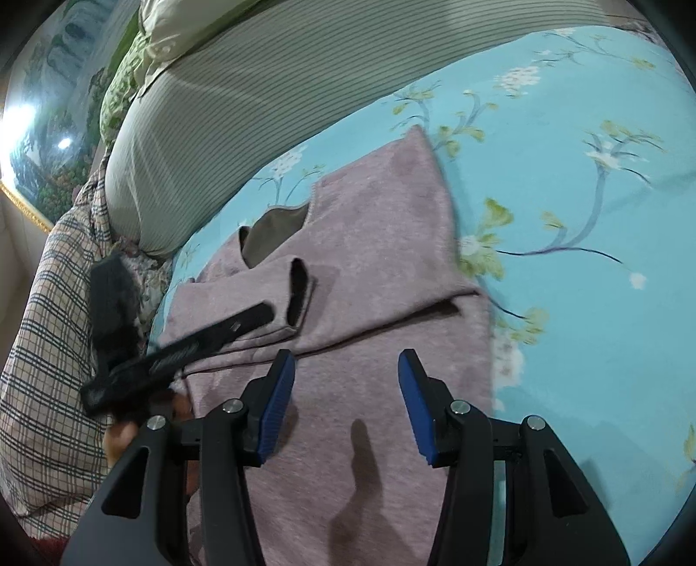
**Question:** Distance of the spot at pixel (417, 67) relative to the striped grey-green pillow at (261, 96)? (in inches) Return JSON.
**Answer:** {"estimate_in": 10.6}

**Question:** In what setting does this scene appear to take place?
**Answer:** The scene appears to take place on a bed in an indoor room.

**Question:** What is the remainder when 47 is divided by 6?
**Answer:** The remainder is 5

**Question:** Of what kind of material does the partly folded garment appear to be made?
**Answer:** Soft knitted fabric

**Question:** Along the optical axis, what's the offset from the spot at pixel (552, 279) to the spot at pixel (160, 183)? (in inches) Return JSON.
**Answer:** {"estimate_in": 13.7}

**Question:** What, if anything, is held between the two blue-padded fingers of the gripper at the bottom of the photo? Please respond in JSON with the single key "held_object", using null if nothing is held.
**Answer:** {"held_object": null}

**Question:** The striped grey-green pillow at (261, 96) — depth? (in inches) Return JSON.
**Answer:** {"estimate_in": 14.3}

